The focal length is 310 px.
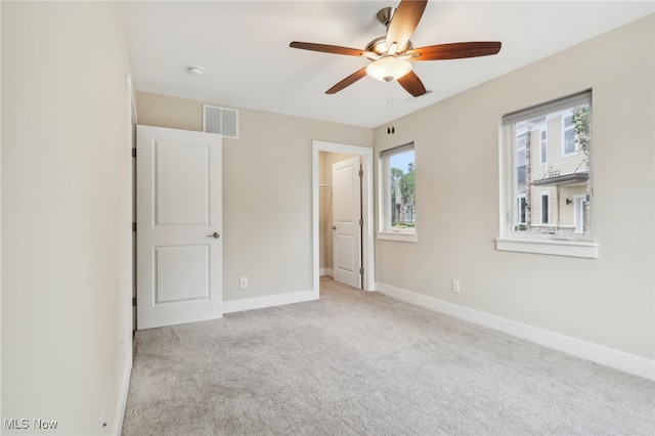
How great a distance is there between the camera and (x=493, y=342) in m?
2.79

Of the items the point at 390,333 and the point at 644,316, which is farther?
the point at 390,333

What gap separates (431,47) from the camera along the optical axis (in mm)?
1942

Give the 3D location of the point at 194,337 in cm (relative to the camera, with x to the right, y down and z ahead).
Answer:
(-124, 112, 295)

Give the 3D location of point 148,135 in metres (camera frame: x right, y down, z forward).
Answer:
(-1.83, -0.84, 3.21)

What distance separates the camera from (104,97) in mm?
1431

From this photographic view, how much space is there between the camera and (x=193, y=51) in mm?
2564

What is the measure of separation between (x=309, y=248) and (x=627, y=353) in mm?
3222

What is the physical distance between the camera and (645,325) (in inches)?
85.7

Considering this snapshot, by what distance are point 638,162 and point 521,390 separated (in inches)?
69.7

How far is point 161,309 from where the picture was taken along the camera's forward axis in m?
3.24

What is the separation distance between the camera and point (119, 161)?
1.82 m

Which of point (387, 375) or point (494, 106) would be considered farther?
point (494, 106)

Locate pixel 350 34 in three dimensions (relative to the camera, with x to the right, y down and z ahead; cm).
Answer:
(17, -135, 232)

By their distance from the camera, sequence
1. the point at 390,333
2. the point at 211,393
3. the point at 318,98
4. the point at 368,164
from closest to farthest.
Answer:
the point at 211,393 < the point at 390,333 < the point at 318,98 < the point at 368,164

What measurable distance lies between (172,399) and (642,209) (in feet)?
11.1

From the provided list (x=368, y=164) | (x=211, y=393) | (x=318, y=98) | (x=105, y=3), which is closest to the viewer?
(x=105, y=3)

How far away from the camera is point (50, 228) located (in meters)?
0.76

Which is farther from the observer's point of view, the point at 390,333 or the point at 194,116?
the point at 194,116

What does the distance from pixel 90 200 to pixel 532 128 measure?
3.38m

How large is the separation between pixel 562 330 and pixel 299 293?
283 centimetres

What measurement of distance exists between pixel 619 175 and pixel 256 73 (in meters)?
3.05

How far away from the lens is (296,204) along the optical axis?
4.22 metres
